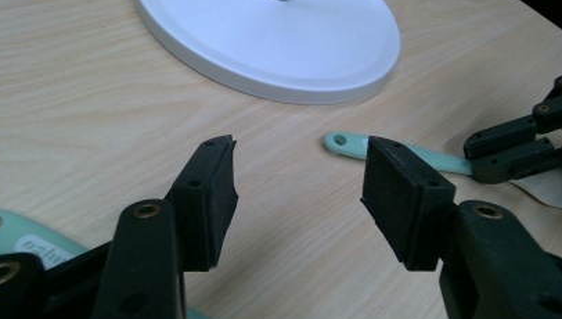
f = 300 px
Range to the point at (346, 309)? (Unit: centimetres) Close to 13.1 cm.
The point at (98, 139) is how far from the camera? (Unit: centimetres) The depth is 14.2 cm.
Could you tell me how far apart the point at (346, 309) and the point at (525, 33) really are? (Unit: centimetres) My estimate is 41.6 cm.
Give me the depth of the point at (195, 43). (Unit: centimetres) Maybe 17.8 cm.
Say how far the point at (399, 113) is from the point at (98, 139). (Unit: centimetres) I'd say 18.7 cm.
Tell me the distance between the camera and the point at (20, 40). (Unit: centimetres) The depth is 16.0 cm.
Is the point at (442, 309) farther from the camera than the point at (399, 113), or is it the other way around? The farther one is the point at (399, 113).
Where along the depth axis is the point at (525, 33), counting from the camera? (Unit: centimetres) About 36.3 cm.
